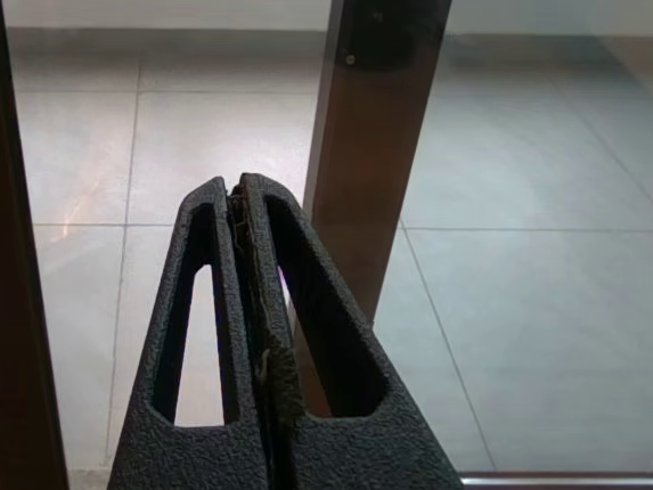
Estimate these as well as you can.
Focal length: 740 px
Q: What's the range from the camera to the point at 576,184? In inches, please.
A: Around 29.0 in
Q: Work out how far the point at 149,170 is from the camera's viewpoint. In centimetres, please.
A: Around 63.1 cm
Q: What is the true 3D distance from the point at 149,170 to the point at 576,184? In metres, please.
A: Around 0.393 m
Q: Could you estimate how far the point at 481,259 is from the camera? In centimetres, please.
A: Around 78.3 cm
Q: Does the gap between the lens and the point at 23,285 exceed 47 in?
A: Nope
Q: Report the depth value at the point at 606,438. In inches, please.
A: Around 41.3 in
